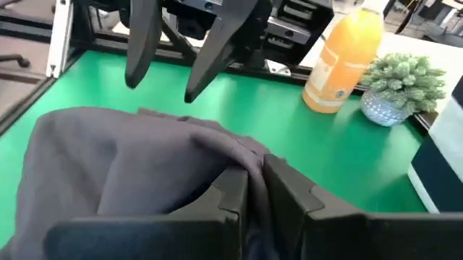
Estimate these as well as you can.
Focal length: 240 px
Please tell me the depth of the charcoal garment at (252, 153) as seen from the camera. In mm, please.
100 mm
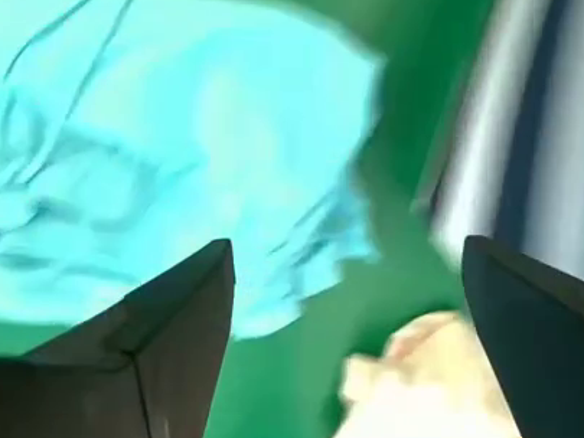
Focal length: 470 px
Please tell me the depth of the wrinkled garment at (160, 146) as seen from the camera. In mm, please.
309 mm
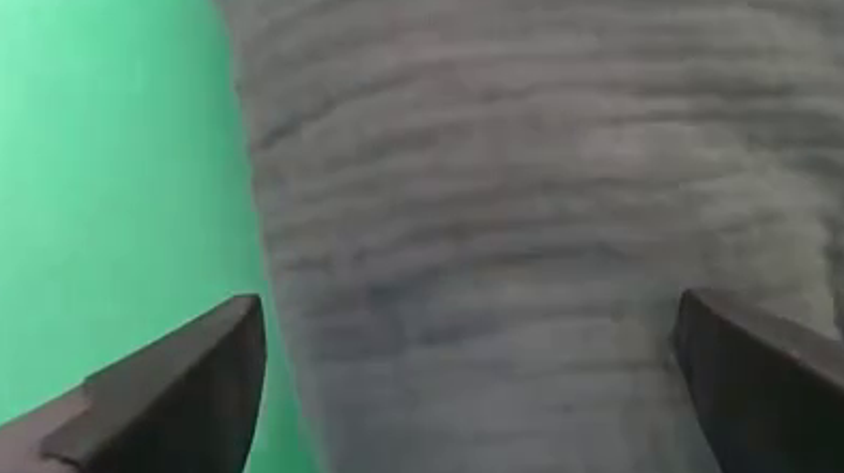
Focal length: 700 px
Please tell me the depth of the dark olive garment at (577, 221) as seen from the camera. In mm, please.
110 mm
